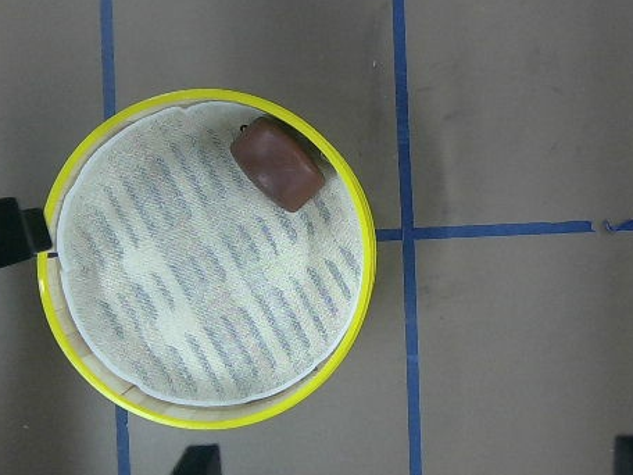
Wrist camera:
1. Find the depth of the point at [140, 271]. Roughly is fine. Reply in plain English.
Somewhere near 46 cm.
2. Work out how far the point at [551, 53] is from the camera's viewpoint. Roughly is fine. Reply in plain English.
The point at [551, 53] sits about 51 cm away.
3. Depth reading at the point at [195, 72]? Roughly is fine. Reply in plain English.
Close to 54 cm.
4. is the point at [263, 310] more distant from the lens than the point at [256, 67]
Nope.
